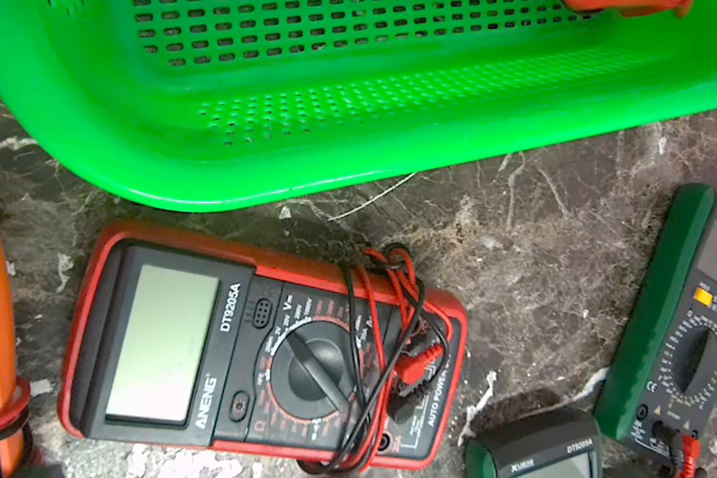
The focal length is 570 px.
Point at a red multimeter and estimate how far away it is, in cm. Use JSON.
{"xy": [226, 352], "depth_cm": 24.8}
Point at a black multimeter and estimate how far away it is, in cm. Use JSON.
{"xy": [716, 247], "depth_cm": 37.4}
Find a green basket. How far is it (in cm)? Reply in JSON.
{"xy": [237, 39], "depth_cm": 26.0}
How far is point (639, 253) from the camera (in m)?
0.383
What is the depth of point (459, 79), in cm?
26.3
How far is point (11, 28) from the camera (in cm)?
15.7
